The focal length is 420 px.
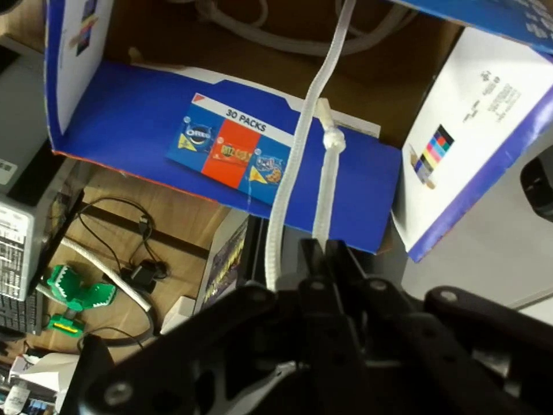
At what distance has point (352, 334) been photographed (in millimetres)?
98

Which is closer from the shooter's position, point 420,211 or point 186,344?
point 186,344

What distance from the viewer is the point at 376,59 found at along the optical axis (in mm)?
428

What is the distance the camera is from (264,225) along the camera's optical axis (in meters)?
0.477

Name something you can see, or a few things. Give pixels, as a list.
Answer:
- knot (334, 138)

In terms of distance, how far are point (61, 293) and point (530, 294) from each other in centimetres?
84.8

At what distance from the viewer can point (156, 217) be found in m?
0.713

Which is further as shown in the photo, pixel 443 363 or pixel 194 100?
pixel 194 100

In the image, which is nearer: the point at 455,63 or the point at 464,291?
the point at 464,291

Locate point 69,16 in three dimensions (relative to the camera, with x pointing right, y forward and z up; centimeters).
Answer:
(-11.5, 22.8, 10.6)

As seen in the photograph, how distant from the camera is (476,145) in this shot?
24.5 centimetres

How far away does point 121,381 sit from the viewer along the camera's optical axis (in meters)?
0.085

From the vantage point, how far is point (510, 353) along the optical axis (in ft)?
0.363

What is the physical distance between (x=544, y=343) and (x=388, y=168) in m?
0.216

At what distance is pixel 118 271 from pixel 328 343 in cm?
82.9

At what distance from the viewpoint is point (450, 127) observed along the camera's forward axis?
26.2 centimetres

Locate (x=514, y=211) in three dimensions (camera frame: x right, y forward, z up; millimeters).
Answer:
(205, 383, -3)

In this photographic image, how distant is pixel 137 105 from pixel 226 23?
0.181 metres
